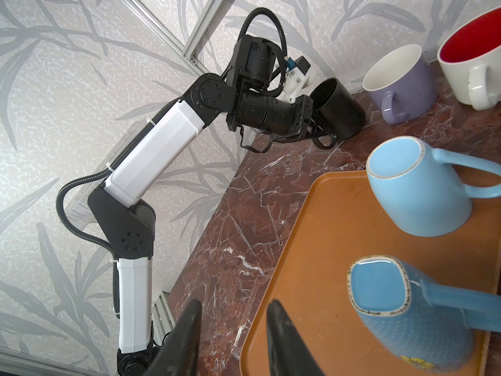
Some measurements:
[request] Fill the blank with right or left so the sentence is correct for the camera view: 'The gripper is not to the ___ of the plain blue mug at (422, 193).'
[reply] Right.
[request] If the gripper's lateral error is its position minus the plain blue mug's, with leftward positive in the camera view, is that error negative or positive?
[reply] Positive.
